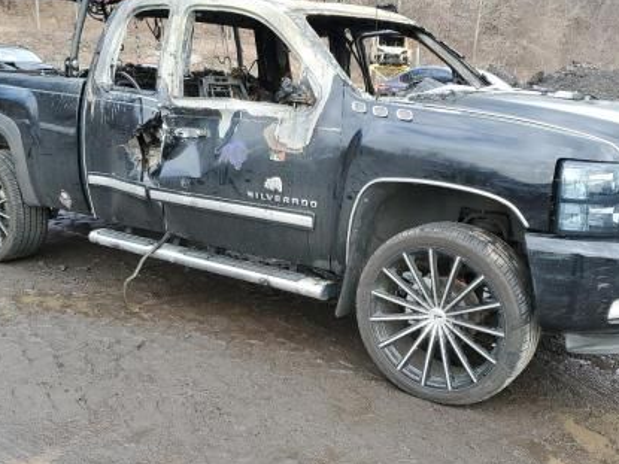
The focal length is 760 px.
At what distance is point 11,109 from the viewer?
5.28 metres

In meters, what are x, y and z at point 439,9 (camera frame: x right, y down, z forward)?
(6.57, -11.26, 37.96)

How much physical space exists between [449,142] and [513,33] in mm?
46557

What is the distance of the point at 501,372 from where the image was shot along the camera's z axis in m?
3.52

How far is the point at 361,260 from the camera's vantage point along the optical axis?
397 centimetres

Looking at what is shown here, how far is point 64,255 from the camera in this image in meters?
6.00

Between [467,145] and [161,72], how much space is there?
199 centimetres

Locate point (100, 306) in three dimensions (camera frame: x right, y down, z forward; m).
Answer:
(-1.35, 0.48, 4.89)

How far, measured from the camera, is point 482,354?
140 inches

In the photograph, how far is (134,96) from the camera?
15.1ft

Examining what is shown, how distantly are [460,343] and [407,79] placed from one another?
191cm

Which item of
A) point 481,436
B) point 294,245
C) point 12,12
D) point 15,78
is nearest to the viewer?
point 481,436

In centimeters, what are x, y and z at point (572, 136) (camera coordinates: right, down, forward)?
(115, -42, 332)

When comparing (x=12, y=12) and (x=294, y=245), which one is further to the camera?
(x=12, y=12)

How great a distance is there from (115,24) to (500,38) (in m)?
43.4

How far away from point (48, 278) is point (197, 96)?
1.90 metres

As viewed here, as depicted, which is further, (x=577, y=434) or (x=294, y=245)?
(x=294, y=245)

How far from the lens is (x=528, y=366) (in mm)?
4182

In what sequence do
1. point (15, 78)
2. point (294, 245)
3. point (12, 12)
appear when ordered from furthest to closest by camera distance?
point (12, 12) → point (15, 78) → point (294, 245)

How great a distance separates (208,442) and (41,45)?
107ft

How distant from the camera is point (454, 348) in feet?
12.0

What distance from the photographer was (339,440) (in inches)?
132

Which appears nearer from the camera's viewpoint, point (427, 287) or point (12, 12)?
point (427, 287)
